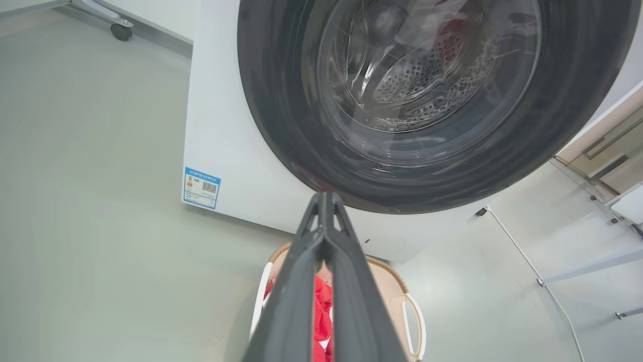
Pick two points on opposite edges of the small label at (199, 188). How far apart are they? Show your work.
Actual size ~ 7.0 cm
Edge pixels: (185, 184), (217, 194)
Size in the image = sqrt((217 - 185)**2 + (194 - 184)**2) = 34 px
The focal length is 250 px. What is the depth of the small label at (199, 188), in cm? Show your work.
Distance from the camera = focal length * actual size / size in the image = 250 * 7.0 / 34 = 51.5 cm
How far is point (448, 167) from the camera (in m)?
0.438
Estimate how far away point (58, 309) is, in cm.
36.0
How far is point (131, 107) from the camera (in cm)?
69.1
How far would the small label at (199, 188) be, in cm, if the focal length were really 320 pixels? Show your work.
Distance from the camera = focal length * actual size / size in the image = 320 * 7.0 / 34 = 65.9 cm
